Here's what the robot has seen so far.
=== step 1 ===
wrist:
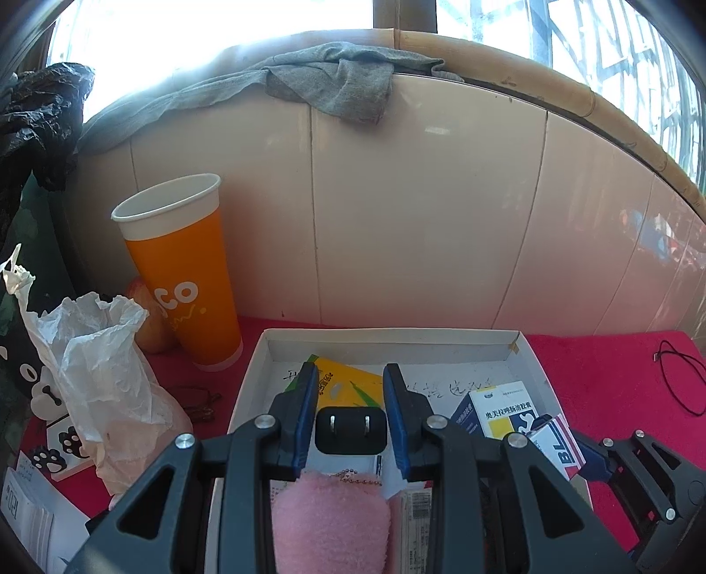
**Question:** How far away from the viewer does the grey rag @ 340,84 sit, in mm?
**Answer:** It's about 146 millimetres away.

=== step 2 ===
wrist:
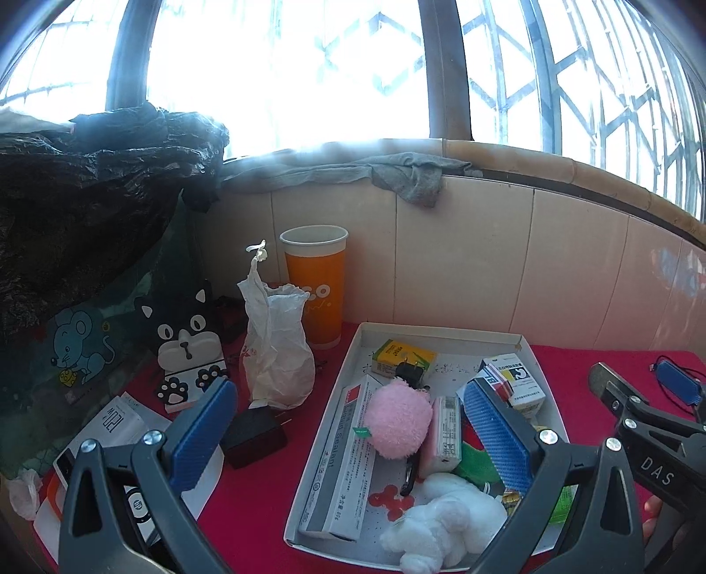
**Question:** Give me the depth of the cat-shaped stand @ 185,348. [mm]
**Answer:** About 321 millimetres from the camera.

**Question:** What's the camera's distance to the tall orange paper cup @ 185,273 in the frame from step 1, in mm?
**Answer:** Its depth is about 163 millimetres.

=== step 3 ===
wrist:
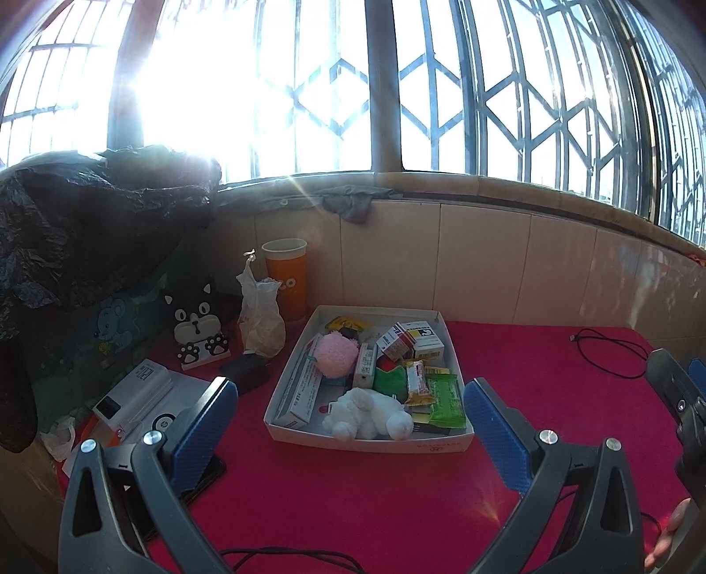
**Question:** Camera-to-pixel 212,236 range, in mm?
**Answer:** 598 millimetres from the camera.

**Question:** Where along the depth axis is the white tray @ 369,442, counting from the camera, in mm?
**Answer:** That's 273 millimetres.

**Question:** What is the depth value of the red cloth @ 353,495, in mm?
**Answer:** It's 241 millimetres away.

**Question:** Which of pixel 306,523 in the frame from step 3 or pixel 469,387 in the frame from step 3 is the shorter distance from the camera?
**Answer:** Pretty sure it's pixel 469,387 in the frame from step 3.

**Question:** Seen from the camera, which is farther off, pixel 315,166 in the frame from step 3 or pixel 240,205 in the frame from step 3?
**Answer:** The farther one is pixel 315,166 in the frame from step 3.

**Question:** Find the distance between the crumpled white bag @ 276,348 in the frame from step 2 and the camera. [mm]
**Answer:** Estimated at 257 millimetres.

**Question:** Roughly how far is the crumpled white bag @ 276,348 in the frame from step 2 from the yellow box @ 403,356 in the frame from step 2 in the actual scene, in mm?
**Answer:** Roughly 160 millimetres.

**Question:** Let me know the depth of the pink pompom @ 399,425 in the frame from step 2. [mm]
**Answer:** Around 202 millimetres.

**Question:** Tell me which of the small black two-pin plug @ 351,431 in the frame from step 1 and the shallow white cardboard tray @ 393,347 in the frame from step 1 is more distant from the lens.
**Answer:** The shallow white cardboard tray.

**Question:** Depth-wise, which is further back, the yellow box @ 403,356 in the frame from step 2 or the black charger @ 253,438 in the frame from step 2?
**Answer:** My answer is the yellow box.

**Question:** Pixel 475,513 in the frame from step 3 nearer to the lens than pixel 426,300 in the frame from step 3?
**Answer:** yes

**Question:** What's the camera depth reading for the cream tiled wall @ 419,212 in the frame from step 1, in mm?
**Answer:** Roughly 214 millimetres.

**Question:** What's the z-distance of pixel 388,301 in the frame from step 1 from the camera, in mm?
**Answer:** Somewhere near 272 millimetres.

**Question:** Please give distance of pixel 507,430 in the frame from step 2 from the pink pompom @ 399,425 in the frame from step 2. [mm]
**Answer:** About 146 millimetres, straight-line.

